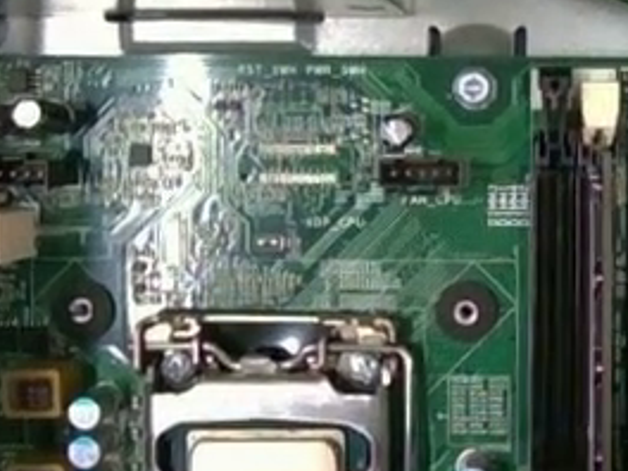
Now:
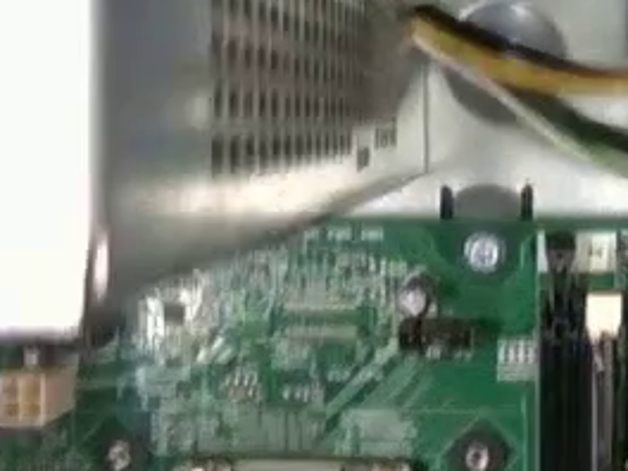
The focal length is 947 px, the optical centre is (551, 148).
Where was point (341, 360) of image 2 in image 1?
[320, 205]
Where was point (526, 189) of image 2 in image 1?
[520, 29]
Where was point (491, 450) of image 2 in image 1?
[480, 305]
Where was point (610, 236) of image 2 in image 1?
[608, 72]
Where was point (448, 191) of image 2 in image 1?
[436, 31]
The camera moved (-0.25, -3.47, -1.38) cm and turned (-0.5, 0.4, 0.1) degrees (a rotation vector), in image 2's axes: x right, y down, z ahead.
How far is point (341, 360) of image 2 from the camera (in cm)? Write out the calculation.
In image 1: (320, 205)
Lens distortion: small
With the camera's turn undone = (320, 205) rotated by (0.5, -0.4, -0.1) degrees = (313, 197)
Shift in y = 197 - 360 = -163 px
Pixels from centre = 197 - 148 = 49 px
Depth = (focal length * move down - pixels from centre * move ahead) / shift = (947 * (-3.47) - 49 * (-1.38)) / (-163) = (-3286.09 - (-67.62)) / (-163) = -3218.47 / (-163) = 19.7 cm
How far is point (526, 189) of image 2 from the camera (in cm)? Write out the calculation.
In image 1: (520, 29)
Lens distortion: small
With the camera's turn undone = (520, 29) rotated by (0.5, -0.4, -0.1) degrees = (513, 21)
Shift in y = 21 - 189 = -168 px
Pixels from centre = 21 - 148 = -127 px
Depth = (focal length * move down - pixels from centre * move ahead) / shift = (947 * (-3.47) - (-127) * (-1.38)) / (-168) = (-3286.09 - 175.26) / (-168) = -3461.35 / (-168) = 20.6 cm
